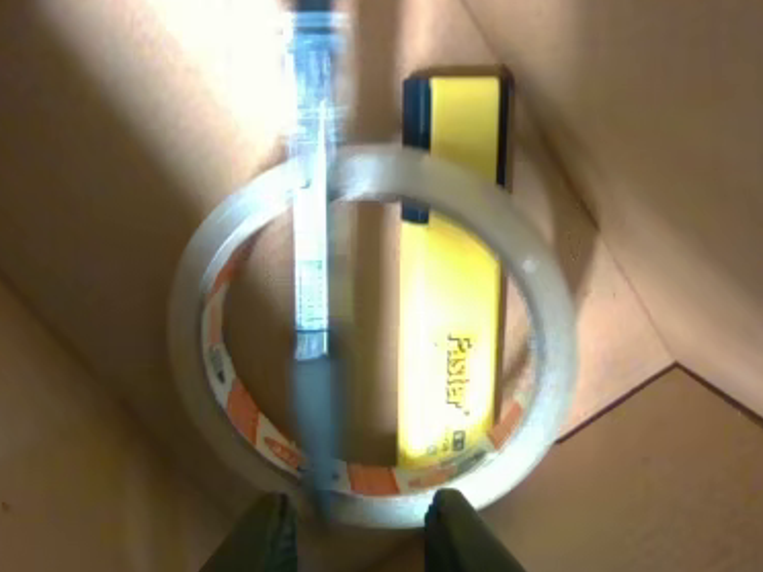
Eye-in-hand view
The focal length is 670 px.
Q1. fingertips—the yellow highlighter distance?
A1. 9.7 centimetres.

